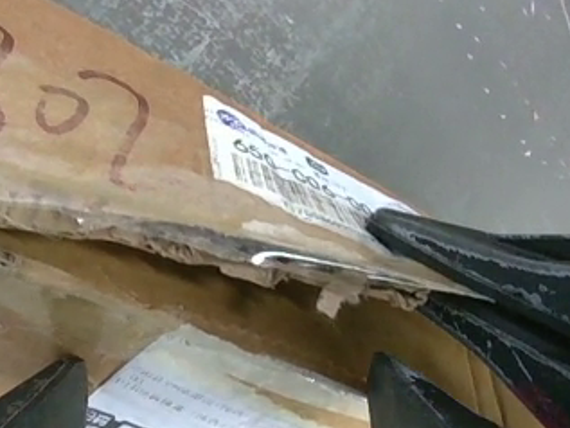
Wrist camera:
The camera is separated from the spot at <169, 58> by 22 centimetres.
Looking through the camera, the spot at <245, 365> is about 14 centimetres away.
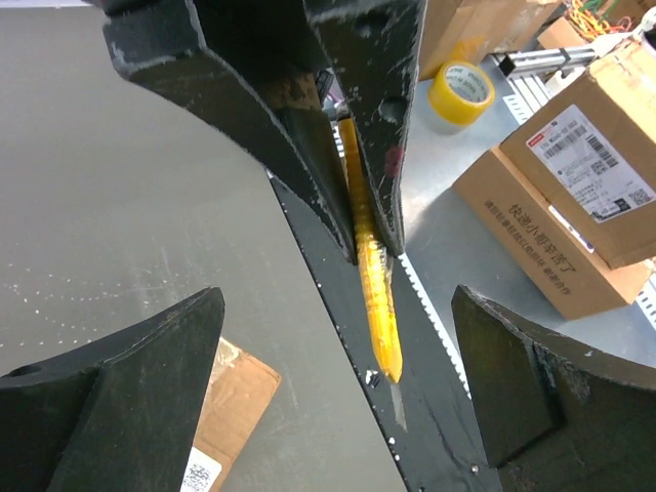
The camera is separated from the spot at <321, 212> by 14 centimetres.
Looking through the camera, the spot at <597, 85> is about 39 centimetres away.
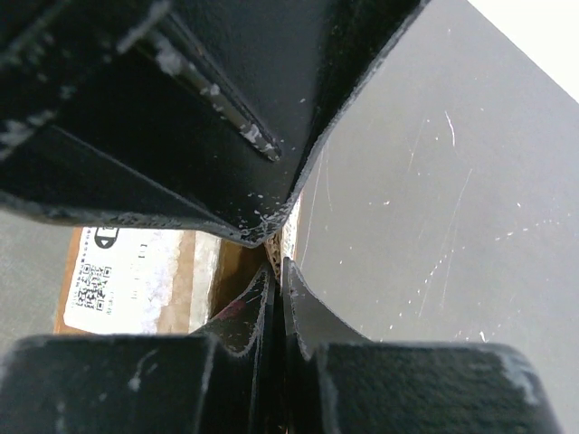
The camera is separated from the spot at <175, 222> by 7 centimetres.
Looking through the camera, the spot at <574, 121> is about 50 centimetres away.
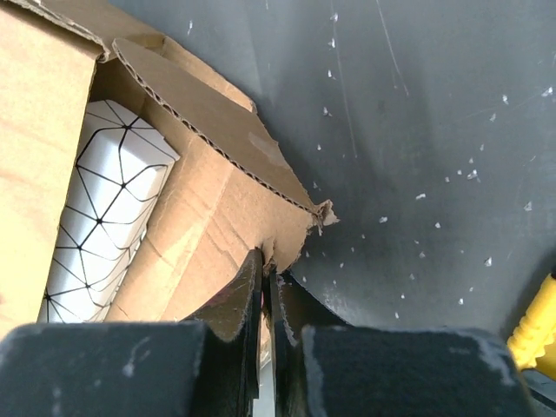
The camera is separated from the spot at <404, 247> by 12 centimetres.
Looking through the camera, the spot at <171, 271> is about 16 centimetres away.
